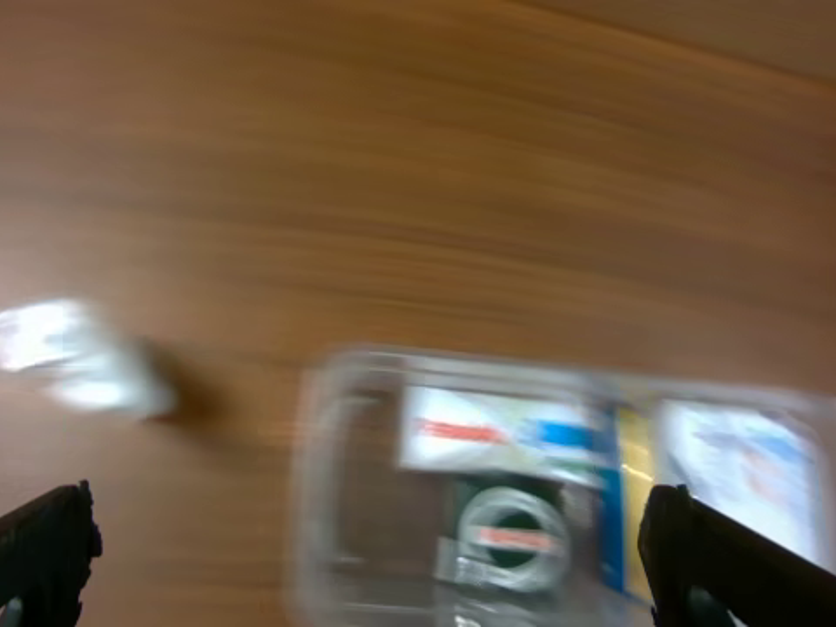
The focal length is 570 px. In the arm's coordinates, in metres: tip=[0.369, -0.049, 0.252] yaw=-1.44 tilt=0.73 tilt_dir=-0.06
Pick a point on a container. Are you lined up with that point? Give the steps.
Container: pixel (789, 436)
Spot straight below the gripper: (295, 478)
Gap right in the image ≈ 0.281 m
Gap up in the image ≈ 0.027 m
Image right, in the arm's axes = (cos(yaw), sin(yaw)) = (cos(-1.44), sin(-1.44)) = (0.130, -0.991)
Image up, in the arm's axes = (-sin(yaw), cos(yaw)) = (0.991, 0.130)
Move = gap right · image right + gap up · image up = 0.281 · (0.130, -0.991) + 0.027 · (0.991, 0.130) = (0.063, -0.275) m
New position = tip + move = (0.369, -0.049) + (0.063, -0.275) = (0.432, -0.324) m
Length of the move = √(0.063² + (-0.275)²) = 0.282 m
Lined up (within 0.02 m)? 0.282 ≥ 0.02, so no
